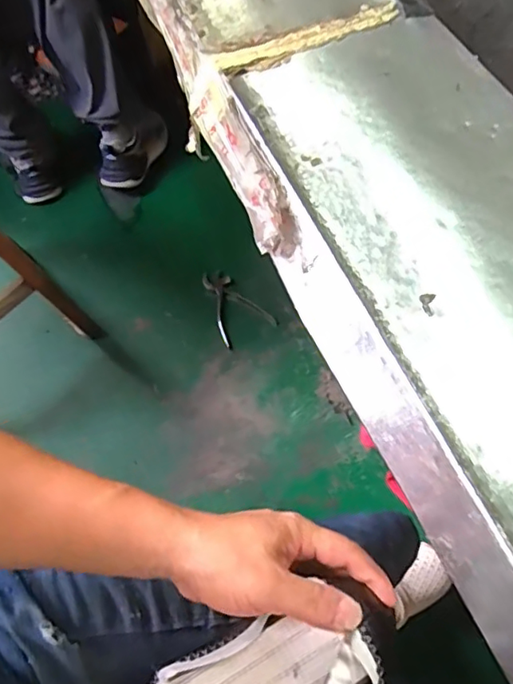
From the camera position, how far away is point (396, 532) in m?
0.613

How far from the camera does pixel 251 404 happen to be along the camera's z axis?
3.524 ft

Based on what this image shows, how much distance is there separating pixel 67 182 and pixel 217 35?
86.8 centimetres

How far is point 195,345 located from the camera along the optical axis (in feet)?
3.679

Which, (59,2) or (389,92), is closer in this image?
(389,92)

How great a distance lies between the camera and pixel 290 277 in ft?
1.474

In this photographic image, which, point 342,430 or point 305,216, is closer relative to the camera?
point 305,216

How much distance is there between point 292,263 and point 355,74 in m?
0.205

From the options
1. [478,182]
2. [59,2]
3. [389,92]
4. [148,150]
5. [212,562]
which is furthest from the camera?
[148,150]

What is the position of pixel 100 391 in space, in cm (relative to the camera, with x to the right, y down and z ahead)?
(-28.9, 9.2, 104.0)

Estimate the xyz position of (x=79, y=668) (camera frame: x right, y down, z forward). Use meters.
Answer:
(-0.129, 0.238, 0.406)

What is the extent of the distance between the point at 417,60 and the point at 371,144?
11.1cm

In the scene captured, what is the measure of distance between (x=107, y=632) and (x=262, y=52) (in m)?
0.514

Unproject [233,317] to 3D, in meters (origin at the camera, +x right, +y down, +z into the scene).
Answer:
(-0.047, -0.049, 1.144)

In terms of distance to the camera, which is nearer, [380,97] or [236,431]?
[380,97]

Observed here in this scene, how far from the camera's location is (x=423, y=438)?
1.185 ft

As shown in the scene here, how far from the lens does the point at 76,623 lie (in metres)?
0.412

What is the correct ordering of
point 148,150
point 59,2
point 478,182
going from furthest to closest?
point 148,150, point 59,2, point 478,182

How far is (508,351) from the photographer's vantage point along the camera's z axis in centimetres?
38.2

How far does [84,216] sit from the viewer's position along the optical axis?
4.492 feet

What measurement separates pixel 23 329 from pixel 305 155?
836 mm

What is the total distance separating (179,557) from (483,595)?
0.180 meters

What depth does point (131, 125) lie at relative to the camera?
1.218m
